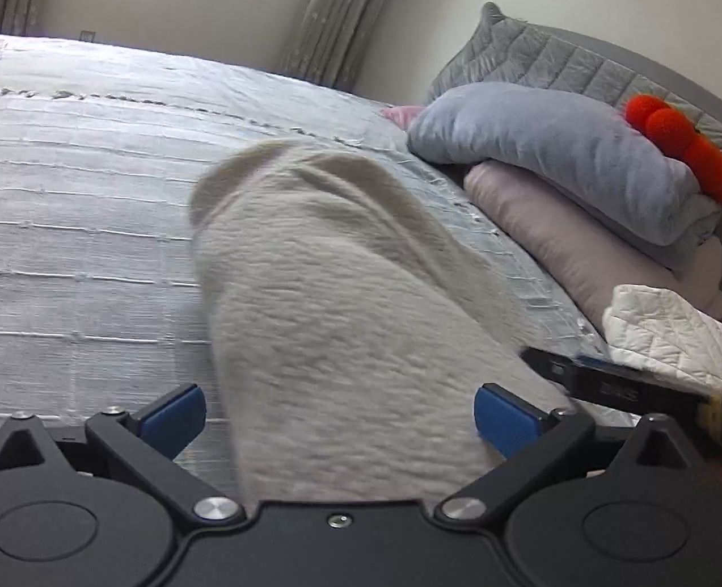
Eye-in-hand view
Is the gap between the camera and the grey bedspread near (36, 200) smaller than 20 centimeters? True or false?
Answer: false
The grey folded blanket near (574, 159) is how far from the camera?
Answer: 65.2 centimeters
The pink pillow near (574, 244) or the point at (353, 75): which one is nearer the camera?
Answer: the pink pillow near (574, 244)
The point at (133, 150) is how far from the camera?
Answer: 47.7 centimeters
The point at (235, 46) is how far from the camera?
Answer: 195.3 centimeters
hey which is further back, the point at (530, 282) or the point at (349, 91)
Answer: the point at (349, 91)
